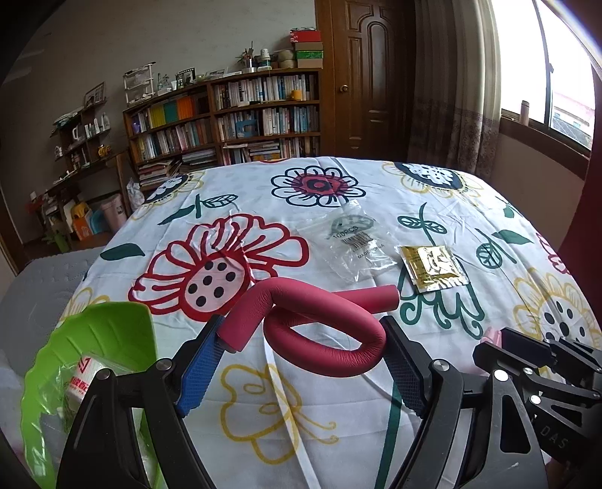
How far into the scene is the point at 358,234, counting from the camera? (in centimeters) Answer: About 25.5 centimeters.
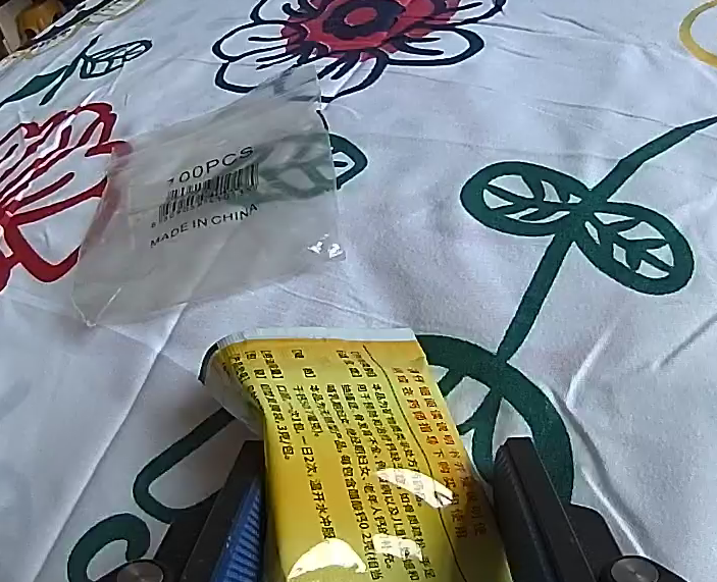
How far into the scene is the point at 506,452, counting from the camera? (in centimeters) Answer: About 11.0 centimeters.
